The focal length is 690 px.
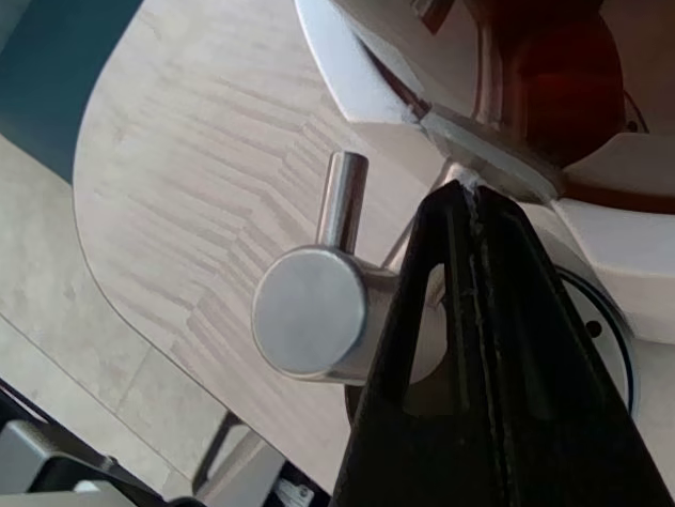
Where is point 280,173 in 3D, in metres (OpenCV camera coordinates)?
(-0.037, -0.053, 0.466)

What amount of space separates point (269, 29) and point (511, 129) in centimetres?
39.3

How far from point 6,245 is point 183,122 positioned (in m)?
1.391

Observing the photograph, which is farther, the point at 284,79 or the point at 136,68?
the point at 136,68

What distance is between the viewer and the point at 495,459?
0.244 feet

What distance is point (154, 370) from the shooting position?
1455mm

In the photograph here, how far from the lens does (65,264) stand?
1621 mm

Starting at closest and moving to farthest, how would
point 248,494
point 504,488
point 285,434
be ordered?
point 504,488 → point 285,434 → point 248,494

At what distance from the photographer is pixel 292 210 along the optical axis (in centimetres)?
45.7

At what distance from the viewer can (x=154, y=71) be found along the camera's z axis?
0.532m

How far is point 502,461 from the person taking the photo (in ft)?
0.243

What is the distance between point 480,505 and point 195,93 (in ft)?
1.567

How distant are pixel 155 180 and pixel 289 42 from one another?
139 mm

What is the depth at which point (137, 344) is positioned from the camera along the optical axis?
148.1 centimetres

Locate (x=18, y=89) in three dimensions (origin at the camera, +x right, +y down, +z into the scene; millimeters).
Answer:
(-481, -250, 1089)

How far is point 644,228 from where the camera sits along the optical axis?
0.454ft

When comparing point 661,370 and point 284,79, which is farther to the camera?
point 284,79

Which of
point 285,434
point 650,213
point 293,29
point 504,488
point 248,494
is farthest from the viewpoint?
point 248,494

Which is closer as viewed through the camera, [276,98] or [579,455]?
[579,455]

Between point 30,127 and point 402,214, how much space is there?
82.1 cm

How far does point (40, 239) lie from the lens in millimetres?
1673

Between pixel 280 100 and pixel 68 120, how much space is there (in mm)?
650

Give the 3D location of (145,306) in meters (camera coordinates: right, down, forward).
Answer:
(-0.132, 0.037, 0.496)
